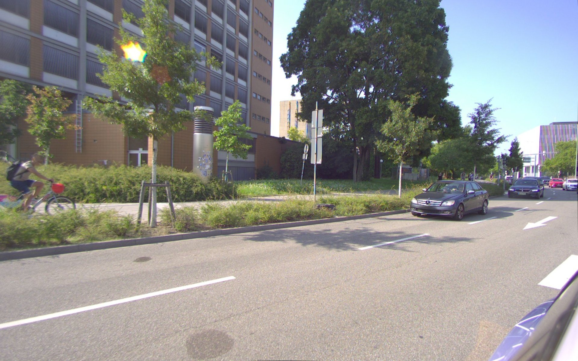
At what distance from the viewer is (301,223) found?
30.5 feet

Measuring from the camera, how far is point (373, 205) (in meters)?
12.2

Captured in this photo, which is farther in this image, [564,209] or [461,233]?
[564,209]

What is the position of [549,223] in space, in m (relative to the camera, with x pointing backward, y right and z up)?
(-10.00, 8.84, -1.49)

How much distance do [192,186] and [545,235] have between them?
489 inches

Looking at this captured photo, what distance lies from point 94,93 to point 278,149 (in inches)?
1070

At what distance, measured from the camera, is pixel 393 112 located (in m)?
14.9

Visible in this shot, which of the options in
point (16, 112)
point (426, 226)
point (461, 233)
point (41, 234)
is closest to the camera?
point (41, 234)

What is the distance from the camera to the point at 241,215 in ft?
27.0

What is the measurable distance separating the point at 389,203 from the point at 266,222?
639cm

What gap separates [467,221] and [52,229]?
11.7 meters

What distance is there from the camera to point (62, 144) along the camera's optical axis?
22598 mm

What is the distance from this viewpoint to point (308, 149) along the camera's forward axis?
41125 millimetres

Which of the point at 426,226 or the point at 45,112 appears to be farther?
the point at 45,112

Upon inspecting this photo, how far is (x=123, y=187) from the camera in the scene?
12082mm

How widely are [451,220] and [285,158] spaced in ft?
81.0

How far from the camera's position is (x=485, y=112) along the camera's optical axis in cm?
2214

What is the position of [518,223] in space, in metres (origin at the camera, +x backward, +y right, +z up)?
(-9.77, 7.64, -1.48)

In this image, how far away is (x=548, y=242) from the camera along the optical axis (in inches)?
275

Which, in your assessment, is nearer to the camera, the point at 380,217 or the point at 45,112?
the point at 380,217

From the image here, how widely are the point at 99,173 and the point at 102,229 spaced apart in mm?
7496

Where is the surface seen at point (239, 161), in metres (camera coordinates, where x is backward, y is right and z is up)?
(-28.20, -4.31, 1.37)

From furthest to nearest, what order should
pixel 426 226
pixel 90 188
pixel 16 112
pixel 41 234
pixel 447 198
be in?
pixel 16 112, pixel 90 188, pixel 447 198, pixel 426 226, pixel 41 234
